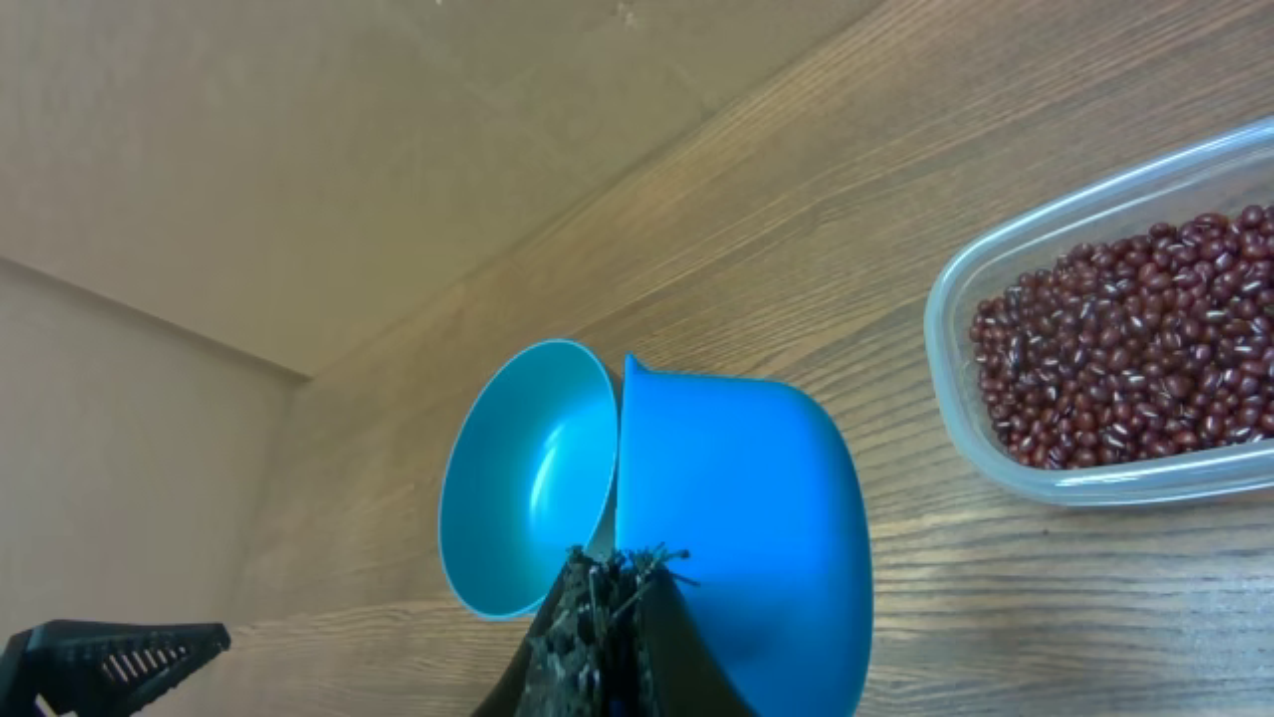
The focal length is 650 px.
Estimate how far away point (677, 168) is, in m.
0.57
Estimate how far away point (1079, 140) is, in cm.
33.3
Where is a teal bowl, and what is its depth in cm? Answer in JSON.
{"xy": [528, 498], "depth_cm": 45.6}
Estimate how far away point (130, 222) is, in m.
0.71
